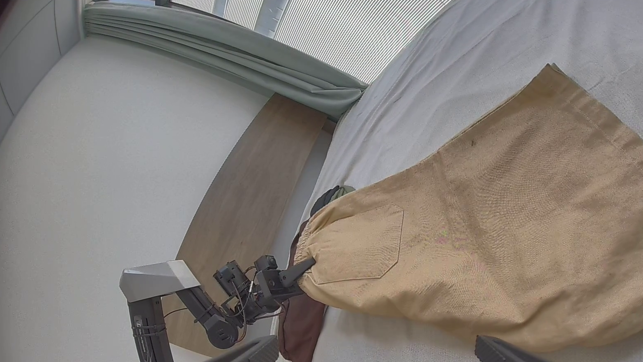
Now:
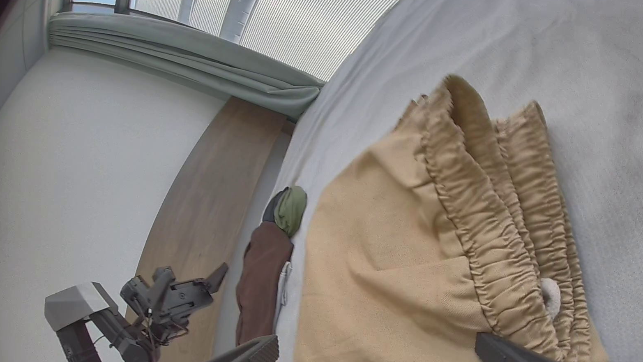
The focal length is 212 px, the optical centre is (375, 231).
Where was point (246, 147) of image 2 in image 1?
[289, 143]
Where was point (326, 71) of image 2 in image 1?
[365, 73]
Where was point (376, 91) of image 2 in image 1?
[435, 107]
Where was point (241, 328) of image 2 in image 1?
[287, 313]
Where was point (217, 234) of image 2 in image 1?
[260, 224]
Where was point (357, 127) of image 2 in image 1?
[416, 139]
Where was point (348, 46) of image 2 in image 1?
[391, 50]
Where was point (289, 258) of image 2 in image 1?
hidden
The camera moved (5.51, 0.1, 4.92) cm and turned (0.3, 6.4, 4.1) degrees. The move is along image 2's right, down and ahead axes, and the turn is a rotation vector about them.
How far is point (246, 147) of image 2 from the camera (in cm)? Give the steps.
In image 1: (289, 143)
Lens distortion: too large to triangulate
Depth by eye ≈ 102.0 cm
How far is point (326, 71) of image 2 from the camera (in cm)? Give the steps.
In image 1: (365, 73)
Lens distortion: too large to triangulate
Depth by eye ≈ 104.3 cm
